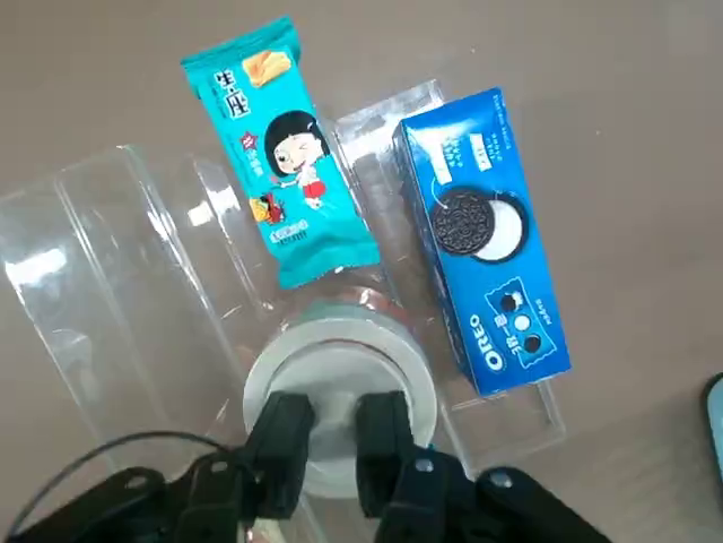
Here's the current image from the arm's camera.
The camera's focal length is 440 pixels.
Seen from the camera, the lid located at x=337, y=386 lies at a depth of 6.2 in.
Measured from the camera, the closer of the surface at x=132, y=50 and the surface at x=627, y=396 is the surface at x=132, y=50.
Looking at the surface at x=511, y=362 and the surface at x=606, y=407, what sits nearer the lens is the surface at x=511, y=362.
The range from the camera to the surface at x=637, y=192 is 13.4 in.
The surface at x=516, y=63 appears at a camera distance of 12.7 in.
The z-distance from the camera to the surface at x=199, y=311 is 13.5 in.
